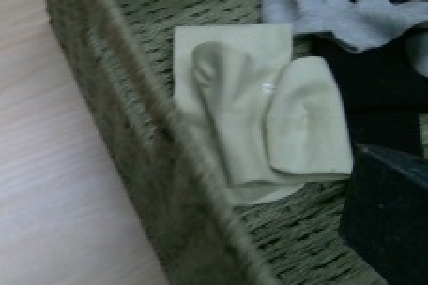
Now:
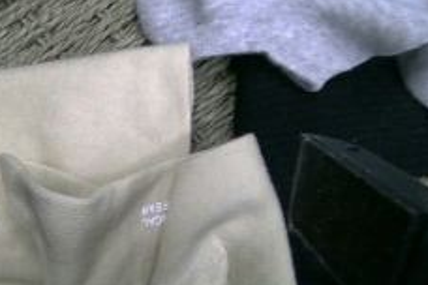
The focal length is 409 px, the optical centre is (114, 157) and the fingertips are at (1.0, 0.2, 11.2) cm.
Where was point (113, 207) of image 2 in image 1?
[249, 74]
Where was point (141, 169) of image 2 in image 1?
[263, 66]
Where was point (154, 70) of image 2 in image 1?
[273, 31]
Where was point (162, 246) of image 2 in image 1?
[272, 102]
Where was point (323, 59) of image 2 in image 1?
[363, 38]
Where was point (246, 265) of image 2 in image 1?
[319, 117]
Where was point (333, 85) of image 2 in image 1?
[367, 54]
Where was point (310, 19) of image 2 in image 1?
[356, 20]
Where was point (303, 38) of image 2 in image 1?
[351, 28]
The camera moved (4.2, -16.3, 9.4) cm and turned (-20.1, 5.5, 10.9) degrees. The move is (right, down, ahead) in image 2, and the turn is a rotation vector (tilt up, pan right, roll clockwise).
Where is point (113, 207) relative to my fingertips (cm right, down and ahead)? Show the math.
Match in image 1: (249, 74)
Lens distortion: small
With the camera's turn undone = (249, 74) rotated by (20.1, -5.5, -10.9) degrees = (189, -114)
Shift in y = -114 - 207 = -321 px
Pixels from centre = -114 - 157 = -271 px
Depth = (focal length * move down - pixels from centre * move ahead) / shift = (409 * (-16.3) - (-271) * 9.4) / (-321) = (-6666.7 - (-2547.4)) / (-321) = -4119.3 / (-321) = 12.8 cm
Right of the camera = (x - centre x) * depth / focal length = (113 - 114) * 12.8 / 409 = 0.0 cm
Down from the camera = (y - centre y) * depth / focal length = (207 - 157) * 12.8 / 409 = 1.6 cm
From the fingertips = (right, down, depth) - fingertips = (0.0, 1.6, 12.8) - (1.0, 0.2, 11.2) = (-1.0, 1.4, 1.6) cm
Would closing now pinch that exact spot? maybe
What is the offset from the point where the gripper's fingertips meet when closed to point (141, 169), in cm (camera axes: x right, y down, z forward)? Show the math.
Match in image 1: (263, 66)
Lens distortion: small
With the camera's turn undone = (263, 66) rotated by (20.1, -5.5, -10.9) degrees = (204, -127)
Shift in y = -127 - 169 = -296 px
Pixels from centre = -127 - 157 = -284 px
Depth = (focal length * move down - pixels from centre * move ahead) / shift = (409 * (-16.3) - (-284) * 9.4) / (-296) = (-6666.7 - (-2669.6)) / (-296) = -3997.1 / (-296) = 13.5 cm
Right of the camera = (x - centre x) * depth / focal length = (141 - 114) * 13.5 / 409 = 0.9 cm
Down from the camera = (y - centre y) * depth / focal length = (169 - 157) * 13.5 / 409 = 0.4 cm
From the fingertips = (right, down, depth) - fingertips = (0.9, 0.4, 13.5) - (1.0, 0.2, 11.2) = (-0.1, 0.2, 2.3) cm
Would closing now pinch that exact spot? no
